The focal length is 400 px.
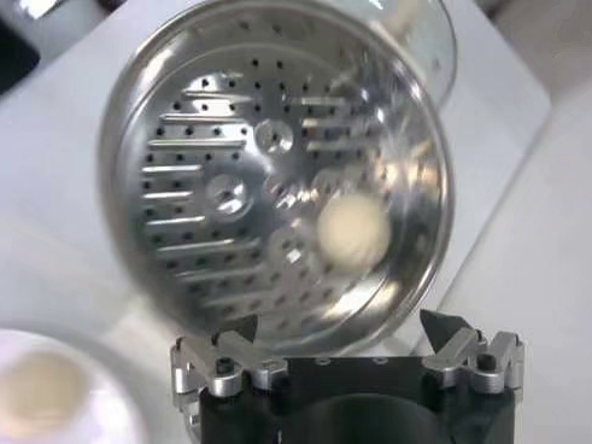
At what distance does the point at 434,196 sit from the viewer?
1.228 ft

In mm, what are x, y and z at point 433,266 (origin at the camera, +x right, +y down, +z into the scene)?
(124, 40, 349)

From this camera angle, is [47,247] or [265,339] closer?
[265,339]

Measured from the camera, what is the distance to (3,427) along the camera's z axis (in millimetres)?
415

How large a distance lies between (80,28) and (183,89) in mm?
770

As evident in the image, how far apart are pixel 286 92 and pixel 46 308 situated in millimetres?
344

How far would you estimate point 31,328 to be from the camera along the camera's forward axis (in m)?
0.437

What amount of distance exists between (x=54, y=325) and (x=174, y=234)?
20.7 cm

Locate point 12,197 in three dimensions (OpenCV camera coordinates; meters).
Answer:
(-0.304, -0.026, 0.447)

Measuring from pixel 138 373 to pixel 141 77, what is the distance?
328 millimetres

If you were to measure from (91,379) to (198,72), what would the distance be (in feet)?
1.098

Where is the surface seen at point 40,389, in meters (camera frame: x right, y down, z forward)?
(-0.264, 0.173, 0.424)

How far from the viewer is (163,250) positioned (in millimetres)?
347

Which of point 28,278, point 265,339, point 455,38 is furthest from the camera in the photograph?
point 455,38

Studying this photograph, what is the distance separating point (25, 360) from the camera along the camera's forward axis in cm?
41.9

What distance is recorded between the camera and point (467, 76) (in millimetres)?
659

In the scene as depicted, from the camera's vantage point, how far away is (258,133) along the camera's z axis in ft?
1.251

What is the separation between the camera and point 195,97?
366 mm

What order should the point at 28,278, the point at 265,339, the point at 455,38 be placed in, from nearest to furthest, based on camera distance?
the point at 265,339 < the point at 28,278 < the point at 455,38

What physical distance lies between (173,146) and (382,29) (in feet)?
1.360

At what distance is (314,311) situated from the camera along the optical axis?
0.383 m

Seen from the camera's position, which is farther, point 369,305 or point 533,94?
point 533,94

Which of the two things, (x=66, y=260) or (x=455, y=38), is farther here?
(x=455, y=38)
